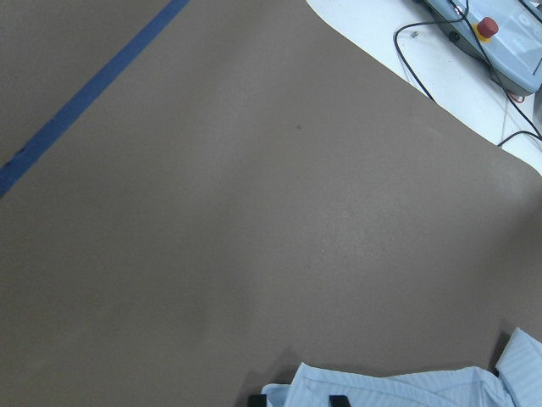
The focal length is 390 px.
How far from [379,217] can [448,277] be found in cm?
6.9

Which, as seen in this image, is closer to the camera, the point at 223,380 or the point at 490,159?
the point at 223,380

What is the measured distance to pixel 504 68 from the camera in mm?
588

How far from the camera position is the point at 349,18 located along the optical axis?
53.3 centimetres

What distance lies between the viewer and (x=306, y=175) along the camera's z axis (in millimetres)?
274

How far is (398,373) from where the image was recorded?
0.246 m

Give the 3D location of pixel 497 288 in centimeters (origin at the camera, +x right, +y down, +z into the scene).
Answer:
(17.6, 6.5, 30.6)

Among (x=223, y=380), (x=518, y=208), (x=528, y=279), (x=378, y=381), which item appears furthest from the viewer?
(x=518, y=208)

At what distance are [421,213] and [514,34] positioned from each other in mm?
518

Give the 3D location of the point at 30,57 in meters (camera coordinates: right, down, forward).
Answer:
(-0.140, -0.086, 0.228)

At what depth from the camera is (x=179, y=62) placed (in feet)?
0.876

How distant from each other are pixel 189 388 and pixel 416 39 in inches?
22.34

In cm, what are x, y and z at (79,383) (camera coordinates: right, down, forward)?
(-8.8, 8.1, 18.0)

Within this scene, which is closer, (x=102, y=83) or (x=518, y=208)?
(x=102, y=83)

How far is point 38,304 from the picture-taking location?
0.185 m

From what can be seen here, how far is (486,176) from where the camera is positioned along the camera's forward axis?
1.153ft

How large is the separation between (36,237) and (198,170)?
94 millimetres

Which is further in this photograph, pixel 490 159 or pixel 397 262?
pixel 490 159

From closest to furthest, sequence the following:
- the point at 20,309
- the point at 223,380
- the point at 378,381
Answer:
the point at 20,309 < the point at 223,380 < the point at 378,381

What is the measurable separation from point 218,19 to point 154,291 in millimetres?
206

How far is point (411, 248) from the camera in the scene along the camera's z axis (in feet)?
0.941

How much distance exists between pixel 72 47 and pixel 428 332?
0.961 ft

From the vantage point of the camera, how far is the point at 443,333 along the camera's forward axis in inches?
10.65
